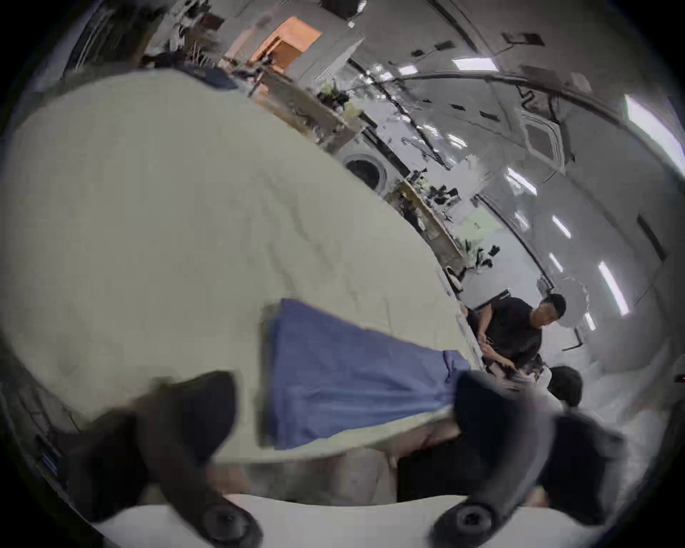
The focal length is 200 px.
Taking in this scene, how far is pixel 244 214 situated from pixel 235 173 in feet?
0.34

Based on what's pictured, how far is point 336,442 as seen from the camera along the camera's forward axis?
170 mm

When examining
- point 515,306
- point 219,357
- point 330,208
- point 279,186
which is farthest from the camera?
point 515,306

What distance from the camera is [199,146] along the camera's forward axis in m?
0.25

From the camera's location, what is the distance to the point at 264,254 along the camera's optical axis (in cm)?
25.0

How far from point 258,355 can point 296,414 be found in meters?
0.07

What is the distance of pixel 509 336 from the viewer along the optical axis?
3.528ft

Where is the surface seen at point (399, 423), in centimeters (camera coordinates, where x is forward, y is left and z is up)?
(24.8, -8.6, -22.6)

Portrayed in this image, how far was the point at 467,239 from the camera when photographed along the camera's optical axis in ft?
15.47

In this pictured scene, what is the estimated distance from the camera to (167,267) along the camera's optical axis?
143 millimetres

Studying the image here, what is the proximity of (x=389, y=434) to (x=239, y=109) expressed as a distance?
91.7cm

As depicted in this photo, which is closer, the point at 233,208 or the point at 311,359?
the point at 311,359

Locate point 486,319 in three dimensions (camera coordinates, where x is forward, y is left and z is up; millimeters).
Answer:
(1218, -1041, -322)

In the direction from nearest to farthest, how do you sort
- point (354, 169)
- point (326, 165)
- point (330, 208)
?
point (330, 208), point (326, 165), point (354, 169)

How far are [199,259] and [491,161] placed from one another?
26.565 feet

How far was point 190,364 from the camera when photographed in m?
0.12

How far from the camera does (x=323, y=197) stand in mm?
505

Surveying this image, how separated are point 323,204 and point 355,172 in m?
1.26

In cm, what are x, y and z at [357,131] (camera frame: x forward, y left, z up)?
(127.5, -10.7, 106.7)

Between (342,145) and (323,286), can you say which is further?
(342,145)

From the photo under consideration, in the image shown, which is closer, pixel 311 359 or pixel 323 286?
pixel 311 359

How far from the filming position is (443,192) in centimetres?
422.7

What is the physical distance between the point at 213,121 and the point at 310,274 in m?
0.44
